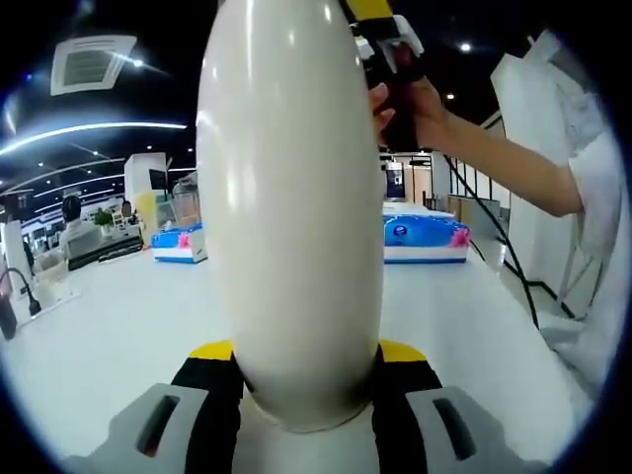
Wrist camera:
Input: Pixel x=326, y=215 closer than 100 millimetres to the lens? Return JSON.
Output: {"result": true}
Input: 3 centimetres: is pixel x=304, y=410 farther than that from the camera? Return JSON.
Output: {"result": true}
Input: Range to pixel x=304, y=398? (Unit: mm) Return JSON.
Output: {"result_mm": 69}
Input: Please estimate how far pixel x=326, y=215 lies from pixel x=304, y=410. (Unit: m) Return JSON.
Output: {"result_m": 0.083}
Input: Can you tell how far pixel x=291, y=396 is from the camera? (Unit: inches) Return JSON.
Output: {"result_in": 2.7}
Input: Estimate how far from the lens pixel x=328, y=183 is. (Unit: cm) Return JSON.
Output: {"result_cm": 5.6}
